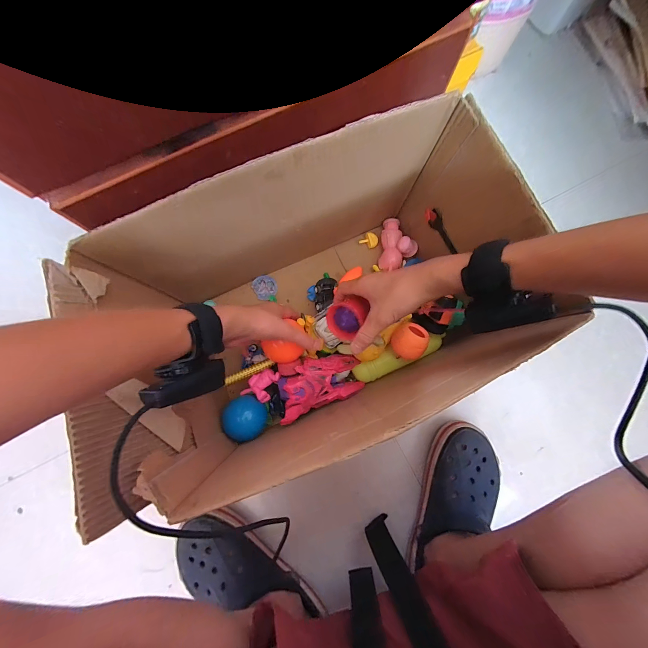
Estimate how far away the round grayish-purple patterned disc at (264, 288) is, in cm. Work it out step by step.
Endpoints: (264, 275), (264, 301)
Actual span ≈ 4.7 cm
Apparent span = 301 − 275 = 26 px
Focal length ≈ 270 px
Distance from the camera = focal length × actual span / apparent span = 270 × 4.7 / 26 = 48.8 cm
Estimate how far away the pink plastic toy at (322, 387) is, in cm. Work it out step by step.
Endpoints: (280, 422), (364, 383)
Actual span ≈ 13.8 cm
Apparent span = √((364 − 280)² + (422 − 383)²) = 93 px
Distance from the camera = focal length × actual span / apparent span = 270 × 13.8 / 93 = 40.1 cm
